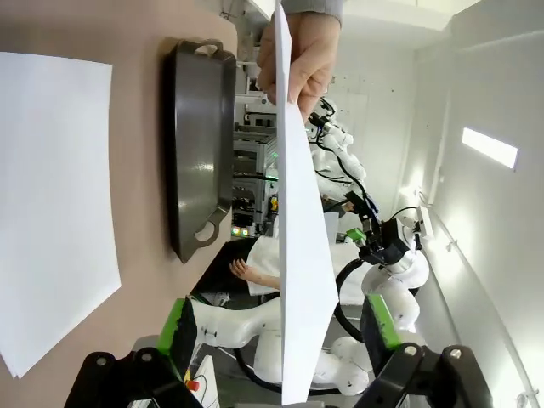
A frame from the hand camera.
[request] How far is point <456, 136> located from point <307, 17>?
A) 283.7 in
B) 1303.6 in
C) 608.1 in
D) 132.3 in
[reply] D
[request] which is deeper point <218, 324> or point <307, 17>
A) point <218, 324>
B) point <307, 17>
[reply] A
[request] Is the distance from the camera to point <439, 53> greater than the distance to point <456, 136>?
A) No
B) Yes
[reply] B
[request] whats closer to the camera point <224, 38> or point <473, 222>
A) point <224, 38>
B) point <473, 222>
[reply] A
[request] How far is point <356, 382> from point <439, 53>?
A) 288.3 in
B) 161.4 in
[reply] B
[request] Estimate how far from the lens point <356, 382> is.
A) 34.5 in
B) 72.5 in
C) 16.4 in
D) 152.2 in
[reply] A
